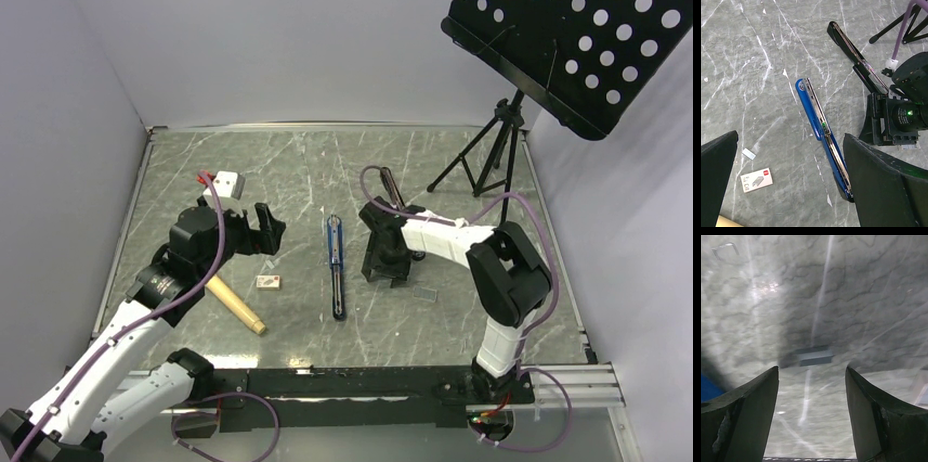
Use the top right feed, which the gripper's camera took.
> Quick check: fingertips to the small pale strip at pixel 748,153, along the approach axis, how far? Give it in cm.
9.1 centimeters
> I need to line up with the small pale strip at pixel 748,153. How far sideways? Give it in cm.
left: 9.2 centimeters
